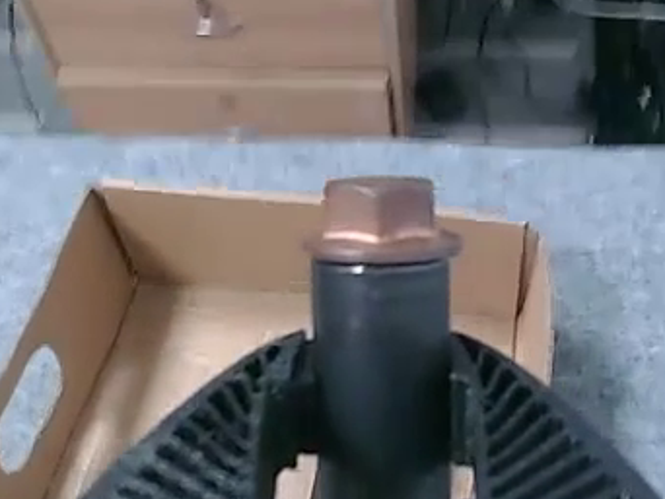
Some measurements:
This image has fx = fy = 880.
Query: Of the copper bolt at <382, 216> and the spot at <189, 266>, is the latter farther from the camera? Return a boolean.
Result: true
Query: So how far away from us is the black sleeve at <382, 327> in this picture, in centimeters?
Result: approximately 11.9 centimeters
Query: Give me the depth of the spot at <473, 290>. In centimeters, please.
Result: approximately 38.7 centimeters
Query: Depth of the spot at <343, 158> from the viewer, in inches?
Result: approximately 17.7 inches
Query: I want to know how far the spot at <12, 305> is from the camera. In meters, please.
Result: approximately 0.419 meters
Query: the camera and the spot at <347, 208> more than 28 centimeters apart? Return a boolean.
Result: false
